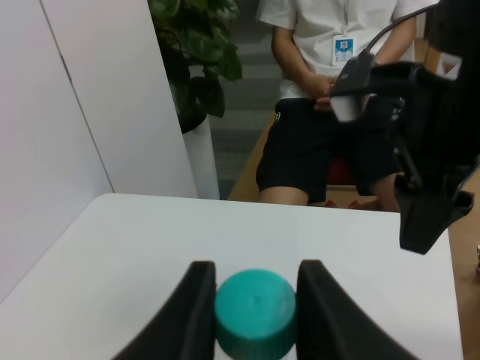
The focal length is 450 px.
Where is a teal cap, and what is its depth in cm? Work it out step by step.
Position in the image: (255, 311)
Endpoints: (215, 314), (295, 314)
Size in the image = 295 - 215 = 80 px
True size: about 1.9 cm
Distance = focal length * true size / size in the image = 450 * 1.9 / 80 = 10.7 cm
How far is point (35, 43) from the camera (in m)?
0.656
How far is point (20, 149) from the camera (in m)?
0.640
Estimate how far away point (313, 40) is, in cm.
129.5
